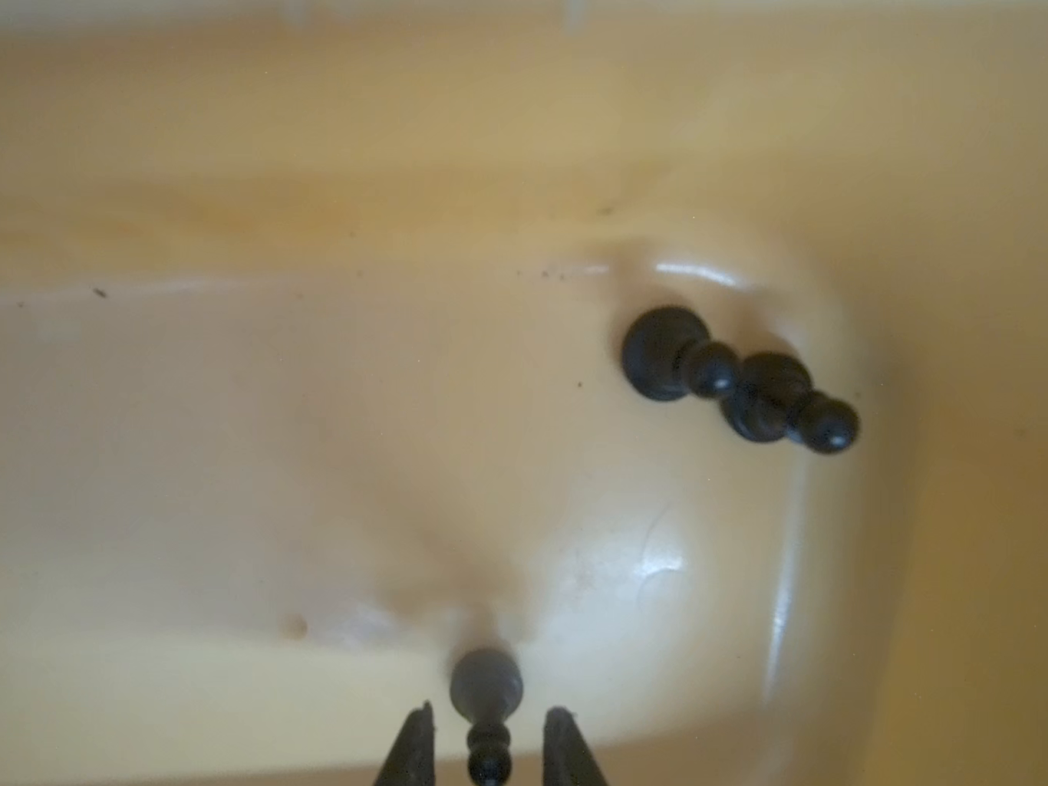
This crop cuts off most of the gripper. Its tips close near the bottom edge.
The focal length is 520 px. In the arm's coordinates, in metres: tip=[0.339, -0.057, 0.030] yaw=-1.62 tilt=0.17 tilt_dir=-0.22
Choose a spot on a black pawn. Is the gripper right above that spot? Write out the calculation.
Black pawn: at (487, 692)
Going straight down, the gripper lands at: (485, 729)
Gap right in the image ≈ 0.001 m
Gap up in the image ≈ 0.000 m
Image right, in the arm's axes = (cos(yaw), sin(yaw)) = (cos(-1.62), sin(-1.62)) = (-0.049, -0.999)
Image up, in the arm's axes = (-sin(yaw), cos(yaw)) = (0.999, -0.049)
Move = gap right * image right + gap up * image up = 0.001 * (-0.049, -0.999) + 0.000 * (0.999, -0.049) = (0.000, -0.001) m
New position = tip + move = (0.339, -0.057) + (0.000, -0.001) = (0.339, -0.058) m
Distance to move = sqrt(0.000^2 + (-0.001)^2) = 0.001 m
Lined up (within 0.02 m)? 0.001 < 0.02, so yes
